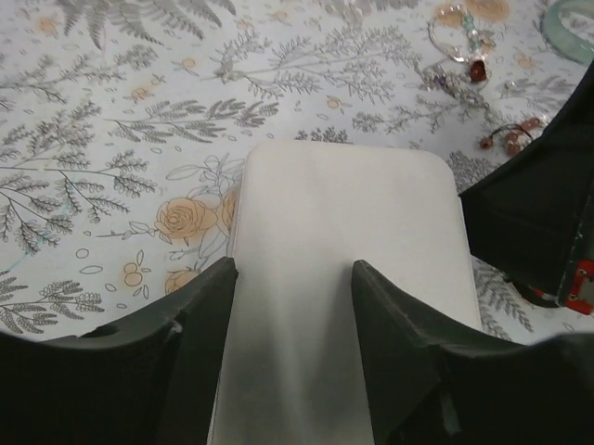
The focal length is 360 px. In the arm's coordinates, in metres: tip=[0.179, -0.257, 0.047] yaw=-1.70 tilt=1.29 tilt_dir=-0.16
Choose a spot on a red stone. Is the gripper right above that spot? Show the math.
Red stone: pixel (477, 71)
Going straight down, the gripper lands at: (290, 272)
Offset right in the image ≈ 0.146 m
Offset up in the image ≈ 0.176 m
Image right, in the arm's axes = (cos(yaw), sin(yaw)) = (cos(-1.70), sin(-1.70)) = (-0.129, -0.992)
Image up, in the arm's axes = (-sin(yaw), cos(yaw)) = (0.992, -0.129)
Move = offset right × image right + offset up × image up = 0.146 × (-0.129, -0.992) + 0.176 × (0.992, -0.129) = (0.156, -0.168) m
New position = tip + move = (0.179, -0.257) + (0.156, -0.168) = (0.335, -0.425) m
Distance to move = √(0.156² + (-0.168)²) = 0.229 m
Lined up (within 0.02 m)? 0.229 ≥ 0.02, so no
